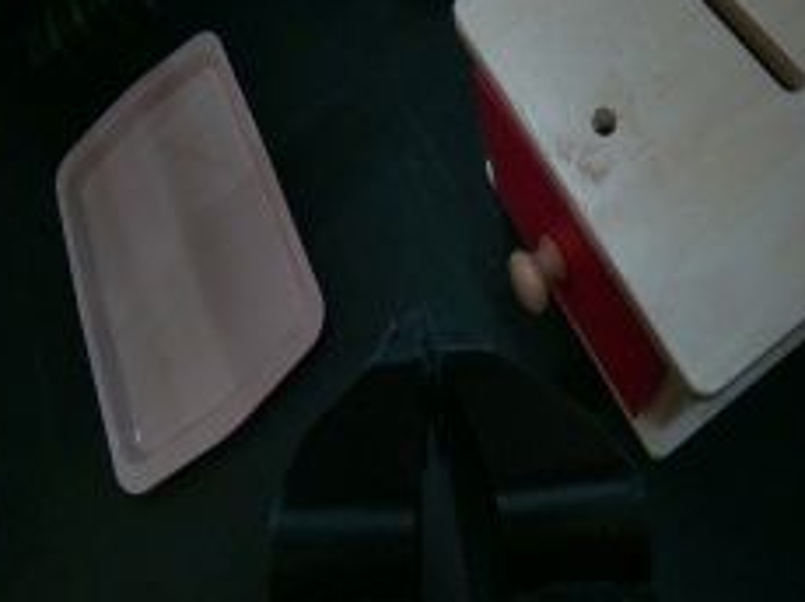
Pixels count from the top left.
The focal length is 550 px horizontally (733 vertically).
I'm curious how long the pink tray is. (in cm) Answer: The real-world length of the pink tray comes to approximately 21.2 centimetres.
